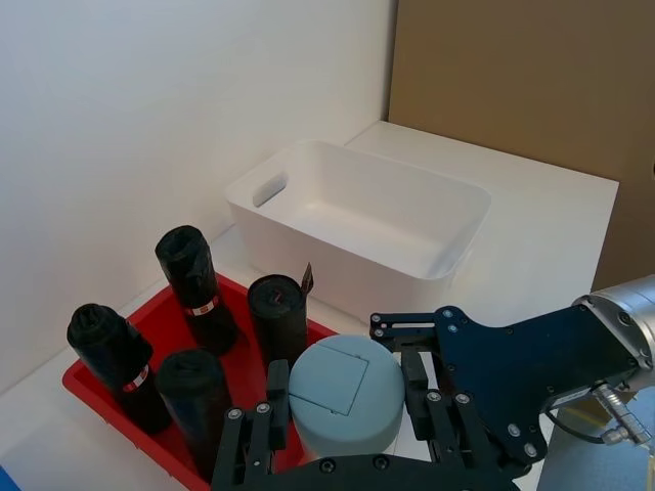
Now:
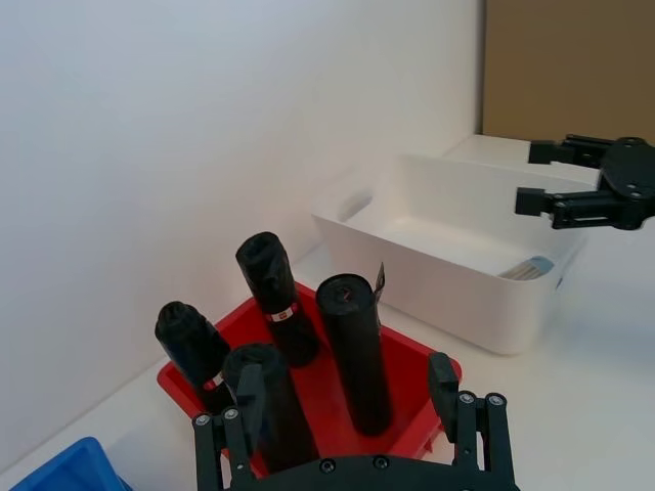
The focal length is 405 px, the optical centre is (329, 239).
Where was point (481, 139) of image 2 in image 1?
[387, 126]
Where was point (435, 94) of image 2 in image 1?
[348, 80]
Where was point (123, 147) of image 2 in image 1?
[11, 123]
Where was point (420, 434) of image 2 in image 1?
hidden
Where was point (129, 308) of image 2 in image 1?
[20, 303]
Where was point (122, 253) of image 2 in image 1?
[11, 243]
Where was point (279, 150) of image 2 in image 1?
[194, 131]
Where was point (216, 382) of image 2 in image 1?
[137, 383]
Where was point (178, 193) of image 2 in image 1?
[80, 176]
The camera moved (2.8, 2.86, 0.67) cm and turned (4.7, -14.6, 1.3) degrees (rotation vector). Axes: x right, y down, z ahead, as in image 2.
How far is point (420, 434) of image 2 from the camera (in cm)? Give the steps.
Same point in image 1: hidden, so can't triangulate
Depth ≈ 29.4 cm
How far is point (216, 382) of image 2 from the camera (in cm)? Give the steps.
Same point in image 1: (137, 383)
Lens distortion: small
Without the rotation = (137, 383) rotated by (-4.7, 14.6, -1.3) degrees = (251, 411)
Disparity in x = 251 - 216 = 35 px
Pixels from centre = 251 - 329 = -78 px
Depth = (focal length × move right - pixels from centre × move ahead) / disparity = (405 × 2.8 - (-78) × 0.67) / 35 = (1134 - (-52.26)) / 35 = 1186.26 / 35 = 33.9 cm
